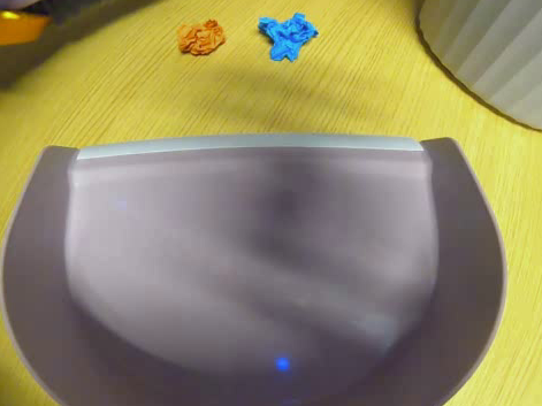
* **distance from camera to pixel <20, 150>:** 25.1 cm.
* **pixel <228, 339> range from camera:** 15.2 cm.
* **pixel <115, 131> distance from lens:** 25.7 cm.
* **depth of pixel <417, 87>:** 27.7 cm.
* **nearer item, pixel <63, 203> vs pixel <288, 130>:** Pixel <63, 203>.
* **pixel <223, 298> z distance from camera:** 16.0 cm.
